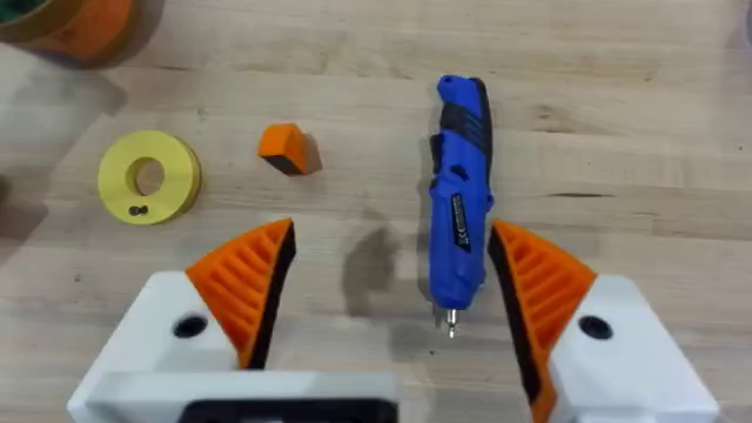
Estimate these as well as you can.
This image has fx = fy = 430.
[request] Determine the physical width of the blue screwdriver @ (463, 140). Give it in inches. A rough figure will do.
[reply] 2 in.
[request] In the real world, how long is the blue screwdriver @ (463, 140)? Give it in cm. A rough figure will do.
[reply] 20 cm.
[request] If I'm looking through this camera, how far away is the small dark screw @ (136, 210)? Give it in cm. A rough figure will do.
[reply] 39 cm.
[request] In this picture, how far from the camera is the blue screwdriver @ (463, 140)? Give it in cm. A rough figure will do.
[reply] 37 cm.
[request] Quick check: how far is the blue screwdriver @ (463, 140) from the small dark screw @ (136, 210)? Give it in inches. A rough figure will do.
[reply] 12 in.
